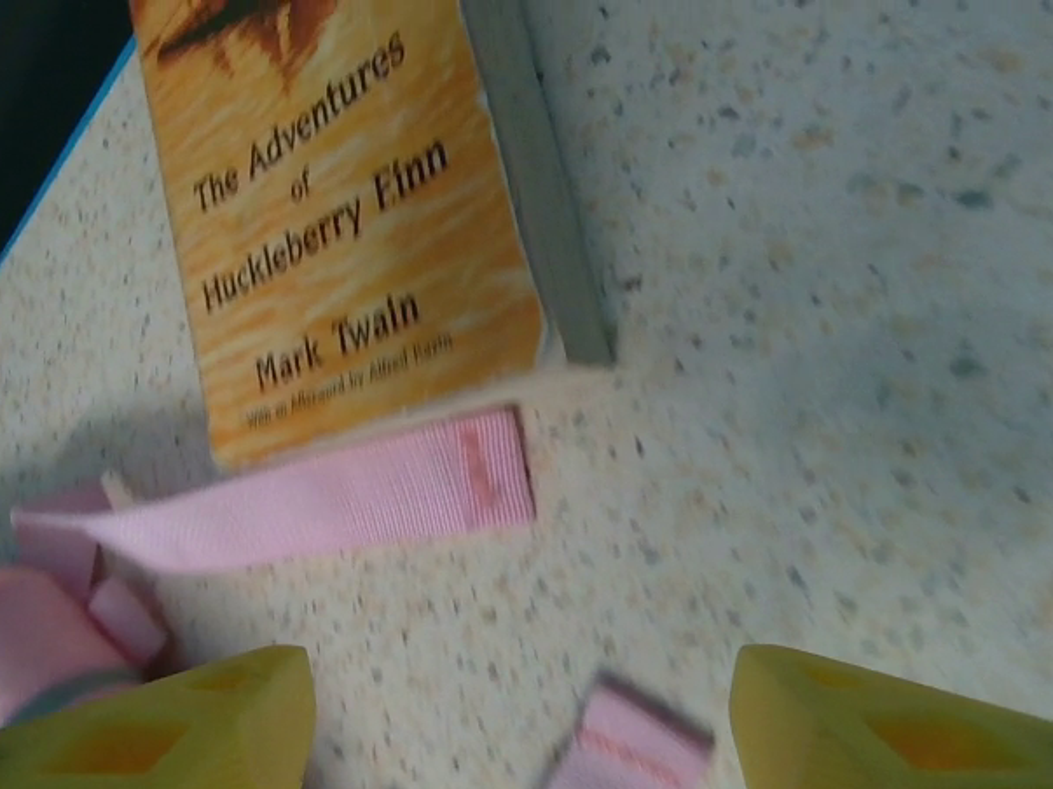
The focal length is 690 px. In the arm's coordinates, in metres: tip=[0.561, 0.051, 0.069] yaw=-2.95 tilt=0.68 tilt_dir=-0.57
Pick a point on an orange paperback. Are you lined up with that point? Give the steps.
Orange paperback: at (334, 210)
Going straight down, the gripper lands at: (650, 594)
Error right in the picture ≈ -0.060 m
Error up in the picture ≈ 0.080 m
Picture right, in the arm's axes = (cos(yaw), sin(yaw)) = (cos(-2.95), sin(-2.95)) = (-0.982, -0.190)
Picture up, in the arm's axes = (-sin(yaw), cos(yaw)) = (0.190, -0.982)
Move = error right × picture right + error up × picture up = -0.060 × (-0.982, -0.190) + 0.080 × (0.190, -0.982) = (0.074, -0.067) m
Target = tip + move = (0.561, 0.051) + (0.074, -0.067) = (0.635, -0.016) m
Length of the move = √(0.074² + (-0.067)²) = 0.100 m
Lined up (within 0.02 m)? 0.100 ≥ 0.02, so no
